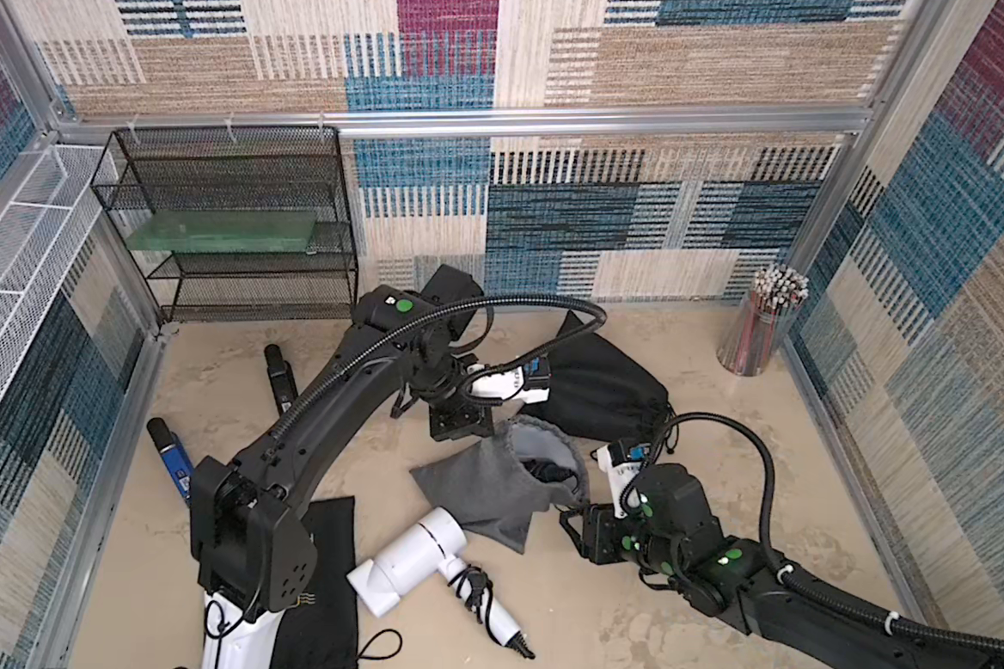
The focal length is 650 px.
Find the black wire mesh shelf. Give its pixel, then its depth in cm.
(219, 223), 108.9 cm
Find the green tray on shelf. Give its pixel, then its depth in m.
(179, 232), 1.006 m
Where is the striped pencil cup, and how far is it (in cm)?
(747, 348), 108.8 cm
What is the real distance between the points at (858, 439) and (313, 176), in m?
0.979
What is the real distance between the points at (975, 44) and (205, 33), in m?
0.968
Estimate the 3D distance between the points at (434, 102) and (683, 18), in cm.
35.3
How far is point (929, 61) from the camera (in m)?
0.876
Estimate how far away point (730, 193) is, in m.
1.096
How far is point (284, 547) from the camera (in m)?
0.509
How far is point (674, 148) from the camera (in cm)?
103.0
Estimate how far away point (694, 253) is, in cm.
119.3
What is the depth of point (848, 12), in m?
0.864
